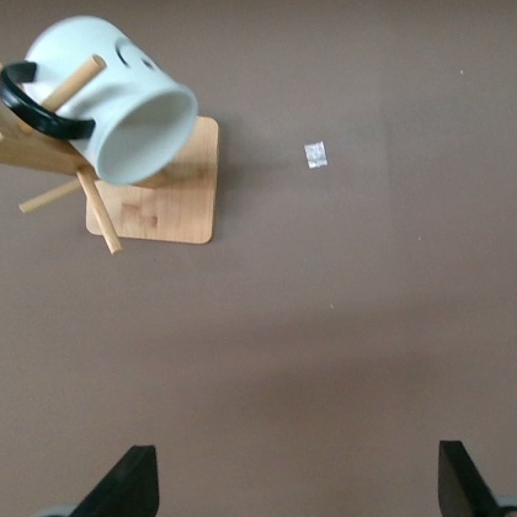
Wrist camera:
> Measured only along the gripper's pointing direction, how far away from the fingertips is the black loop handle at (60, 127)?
The black loop handle at (60, 127): 14.7 centimeters.
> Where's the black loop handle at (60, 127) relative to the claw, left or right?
Should be left.
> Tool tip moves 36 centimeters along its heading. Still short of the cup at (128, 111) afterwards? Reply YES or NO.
NO
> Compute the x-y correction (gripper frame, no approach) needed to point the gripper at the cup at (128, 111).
The gripper should go 12.7 centimeters left and 15.8 centimeters up.
